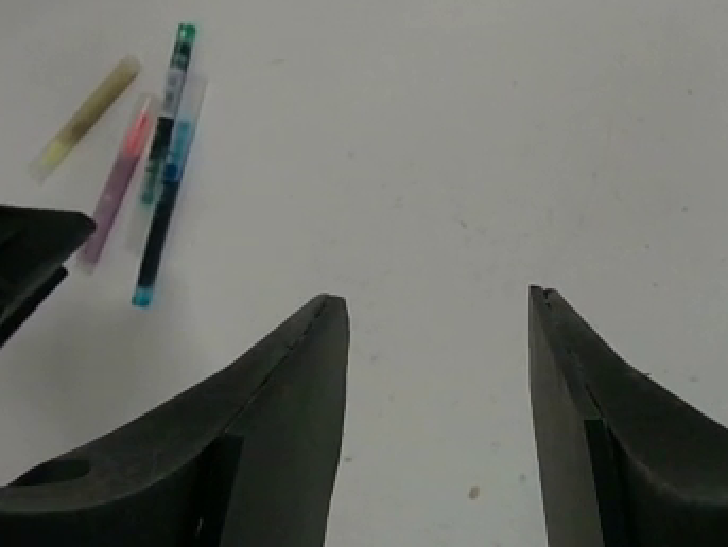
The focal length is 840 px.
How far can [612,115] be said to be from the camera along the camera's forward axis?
1.089 feet

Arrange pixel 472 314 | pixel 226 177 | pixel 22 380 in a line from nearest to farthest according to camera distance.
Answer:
1. pixel 472 314
2. pixel 226 177
3. pixel 22 380

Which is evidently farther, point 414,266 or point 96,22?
point 96,22

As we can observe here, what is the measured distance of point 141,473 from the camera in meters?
0.077

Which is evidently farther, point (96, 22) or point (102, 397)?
point (96, 22)

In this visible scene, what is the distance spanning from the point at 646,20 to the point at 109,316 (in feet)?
1.189

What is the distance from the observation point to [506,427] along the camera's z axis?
1.149 ft

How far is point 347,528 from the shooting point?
15.67 inches

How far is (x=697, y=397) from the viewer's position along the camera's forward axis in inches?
11.80

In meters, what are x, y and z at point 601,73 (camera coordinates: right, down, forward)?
(0.099, -0.084, 0.337)

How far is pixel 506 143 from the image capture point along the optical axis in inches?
14.33

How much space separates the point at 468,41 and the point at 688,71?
110 millimetres

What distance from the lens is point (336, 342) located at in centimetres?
13.7

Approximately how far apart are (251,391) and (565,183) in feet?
0.873

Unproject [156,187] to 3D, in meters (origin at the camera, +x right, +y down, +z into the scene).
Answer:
(-0.123, -0.052, 0.516)

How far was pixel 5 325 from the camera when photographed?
0.433 meters

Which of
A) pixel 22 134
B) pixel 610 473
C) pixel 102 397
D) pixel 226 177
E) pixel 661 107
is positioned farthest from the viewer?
pixel 22 134

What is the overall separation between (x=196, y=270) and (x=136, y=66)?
15.3 centimetres

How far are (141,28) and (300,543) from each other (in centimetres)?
50.2

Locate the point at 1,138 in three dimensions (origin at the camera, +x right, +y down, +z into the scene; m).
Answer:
(-0.267, -0.101, 0.648)

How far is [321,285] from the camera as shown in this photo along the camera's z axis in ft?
1.393

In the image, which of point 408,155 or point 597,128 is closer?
point 597,128

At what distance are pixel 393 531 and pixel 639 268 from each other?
16.1cm
